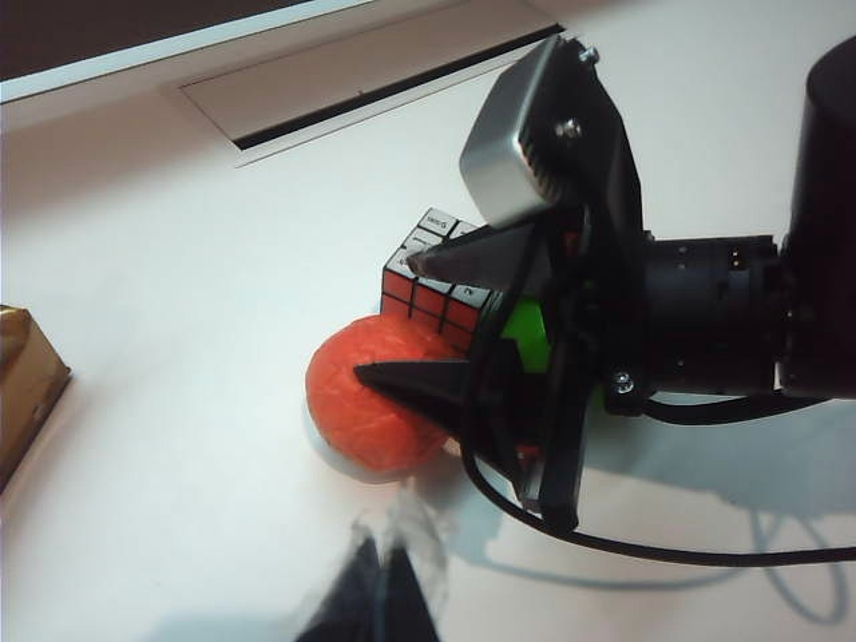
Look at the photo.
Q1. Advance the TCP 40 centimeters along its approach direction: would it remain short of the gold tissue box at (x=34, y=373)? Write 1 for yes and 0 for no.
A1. 0

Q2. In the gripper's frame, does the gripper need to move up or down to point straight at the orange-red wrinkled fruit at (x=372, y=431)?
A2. down

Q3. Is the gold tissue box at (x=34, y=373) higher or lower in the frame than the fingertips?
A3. higher

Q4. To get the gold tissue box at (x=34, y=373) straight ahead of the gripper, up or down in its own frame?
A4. down

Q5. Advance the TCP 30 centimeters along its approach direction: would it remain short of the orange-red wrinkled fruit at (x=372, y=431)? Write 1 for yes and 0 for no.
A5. 0

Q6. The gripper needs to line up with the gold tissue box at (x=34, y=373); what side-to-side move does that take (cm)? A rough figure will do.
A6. left by 18 centimeters

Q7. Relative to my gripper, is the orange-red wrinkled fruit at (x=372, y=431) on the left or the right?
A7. left

